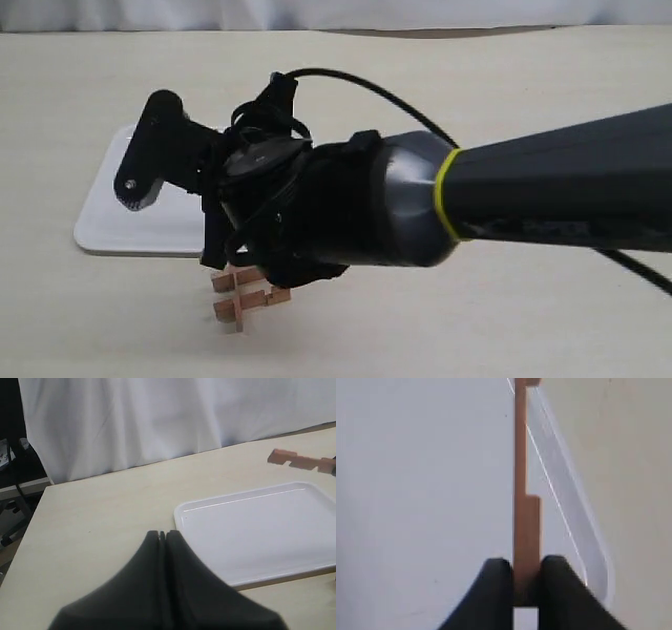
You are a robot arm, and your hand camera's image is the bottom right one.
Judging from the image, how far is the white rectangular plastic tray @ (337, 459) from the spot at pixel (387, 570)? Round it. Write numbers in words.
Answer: six centimetres
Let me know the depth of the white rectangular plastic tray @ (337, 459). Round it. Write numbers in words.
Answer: twenty-three centimetres
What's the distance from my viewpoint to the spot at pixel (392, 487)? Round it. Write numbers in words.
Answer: twenty-four centimetres
